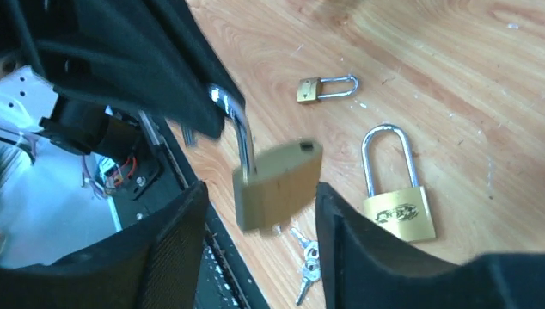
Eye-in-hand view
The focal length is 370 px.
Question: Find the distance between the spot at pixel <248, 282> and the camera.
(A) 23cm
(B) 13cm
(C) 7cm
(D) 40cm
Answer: (D) 40cm

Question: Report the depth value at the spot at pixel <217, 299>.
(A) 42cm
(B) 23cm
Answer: (A) 42cm

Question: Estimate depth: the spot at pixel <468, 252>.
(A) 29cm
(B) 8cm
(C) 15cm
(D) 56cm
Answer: (A) 29cm

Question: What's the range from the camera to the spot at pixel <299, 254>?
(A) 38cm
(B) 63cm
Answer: (A) 38cm

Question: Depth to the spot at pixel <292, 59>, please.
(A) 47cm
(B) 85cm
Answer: (A) 47cm

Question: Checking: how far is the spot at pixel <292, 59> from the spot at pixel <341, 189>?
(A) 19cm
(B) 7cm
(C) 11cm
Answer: (A) 19cm

